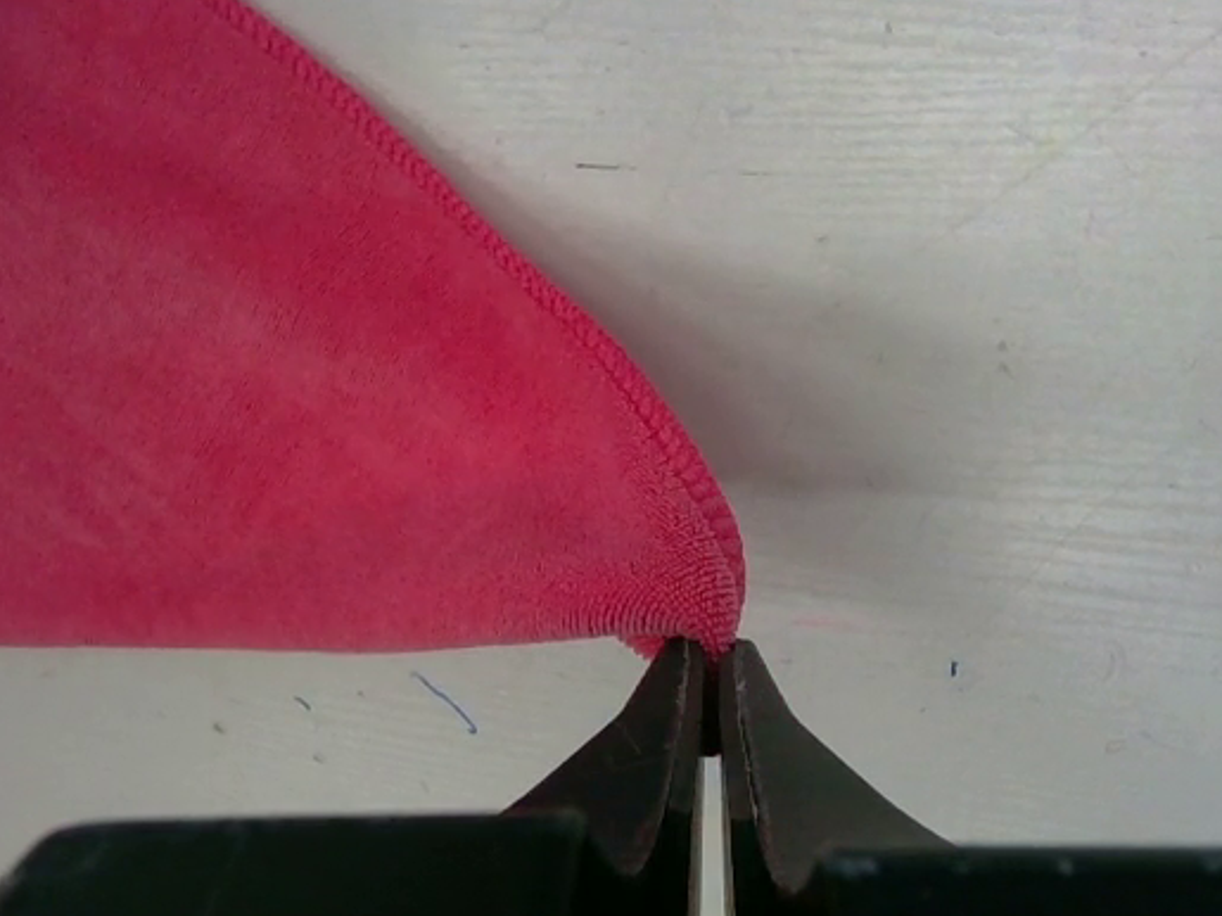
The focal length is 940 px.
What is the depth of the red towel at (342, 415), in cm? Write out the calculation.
True size ≈ 13.6 cm
Endpoints: (342, 84), (342, 649)
Apparent size = 649 - 84 = 565 px
Depth = focal length * true size / apparent size = 940 * 13.6 / 565 = 22.6 cm
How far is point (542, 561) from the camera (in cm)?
21.5
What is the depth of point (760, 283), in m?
0.20
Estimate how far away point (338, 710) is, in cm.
26.2
